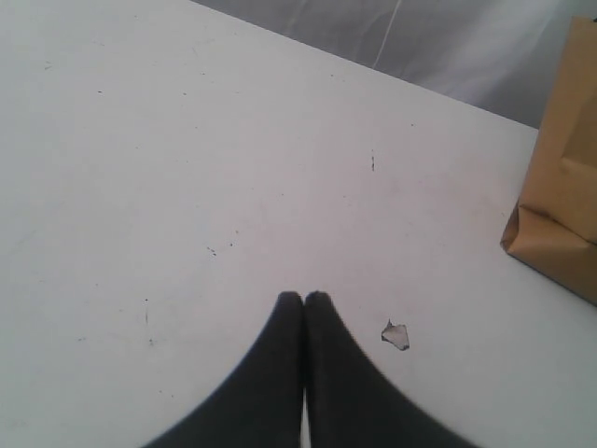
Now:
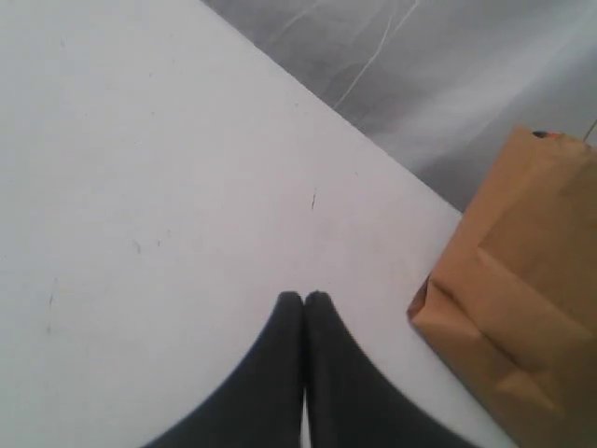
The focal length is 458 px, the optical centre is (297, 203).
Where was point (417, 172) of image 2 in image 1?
[478, 102]
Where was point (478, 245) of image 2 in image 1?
[562, 155]
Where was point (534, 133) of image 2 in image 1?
[594, 21]
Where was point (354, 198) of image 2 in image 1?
[416, 148]
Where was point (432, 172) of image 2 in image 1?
[494, 97]
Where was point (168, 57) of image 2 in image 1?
[200, 70]
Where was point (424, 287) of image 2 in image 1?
[515, 214]
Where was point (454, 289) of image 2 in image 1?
[548, 208]
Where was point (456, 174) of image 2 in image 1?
[523, 91]
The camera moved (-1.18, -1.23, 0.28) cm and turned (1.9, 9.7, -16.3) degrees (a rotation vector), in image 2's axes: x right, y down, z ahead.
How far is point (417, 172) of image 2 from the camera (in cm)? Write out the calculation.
Same point in image 1: (478, 102)
Lens distortion: small
With the camera's turn undone = (478, 102) rotated by (-1.9, -9.7, 16.3) degrees = (411, 164)
Disparity in y = 164 - 172 = -8 px, too small to triangulate
Depth ≈ 83.8 cm
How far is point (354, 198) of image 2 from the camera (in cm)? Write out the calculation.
Same point in image 1: (416, 148)
Lens distortion: small
With the camera's turn undone = (416, 148) rotated by (-1.9, -9.7, 16.3) degrees = (345, 188)
Disparity in y = 188 - 198 = -10 px
Pixels from centre = 188 - 203 = -15 px
Depth = (focal length · move down - pixels from centre · move ahead) / disparity = (458 · (-1.23) - (-15) · 0.28) / (-10) = (-563.34 - (-4.2)) / (-10) = -559.14 / (-10) = 55.9 cm
